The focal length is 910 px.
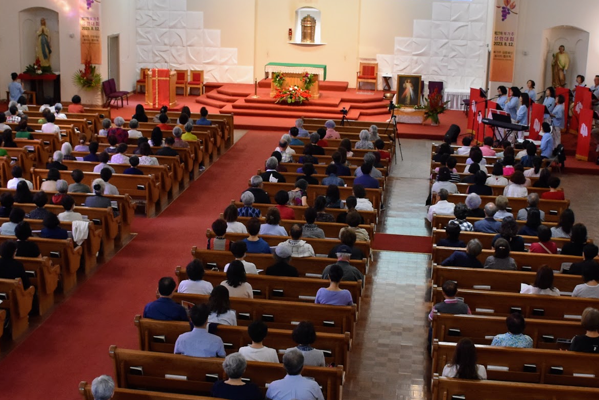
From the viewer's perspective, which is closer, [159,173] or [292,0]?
[159,173]

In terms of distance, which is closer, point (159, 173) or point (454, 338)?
point (454, 338)

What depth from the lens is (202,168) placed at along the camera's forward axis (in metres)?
16.1

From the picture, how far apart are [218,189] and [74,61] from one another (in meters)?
8.65

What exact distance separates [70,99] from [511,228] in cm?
1430

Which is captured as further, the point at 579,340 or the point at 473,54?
the point at 473,54

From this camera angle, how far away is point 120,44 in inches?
890

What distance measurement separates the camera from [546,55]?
71.4 ft

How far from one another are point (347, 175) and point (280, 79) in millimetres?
8496

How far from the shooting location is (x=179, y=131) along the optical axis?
50.4ft

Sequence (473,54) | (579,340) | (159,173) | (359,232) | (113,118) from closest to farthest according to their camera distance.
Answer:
(579,340) < (359,232) < (159,173) < (113,118) < (473,54)

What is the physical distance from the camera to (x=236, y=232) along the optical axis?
10360 millimetres

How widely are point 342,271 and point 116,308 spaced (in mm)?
2745

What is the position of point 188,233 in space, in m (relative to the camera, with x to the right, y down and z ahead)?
(-1.52, 0.46, 12.43)

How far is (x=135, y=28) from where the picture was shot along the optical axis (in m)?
23.1

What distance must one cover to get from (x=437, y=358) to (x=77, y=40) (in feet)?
54.2

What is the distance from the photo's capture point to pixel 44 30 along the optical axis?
2239cm

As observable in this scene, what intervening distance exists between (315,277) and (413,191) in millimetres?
6537

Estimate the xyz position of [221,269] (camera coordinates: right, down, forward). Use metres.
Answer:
(-0.81, 0.73, 9.38)

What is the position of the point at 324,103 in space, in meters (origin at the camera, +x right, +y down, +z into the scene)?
(0.57, -2.25, 21.44)

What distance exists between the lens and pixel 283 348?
7503 mm

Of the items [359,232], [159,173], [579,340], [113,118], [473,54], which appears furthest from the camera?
[473,54]

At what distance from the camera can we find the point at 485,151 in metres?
17.7
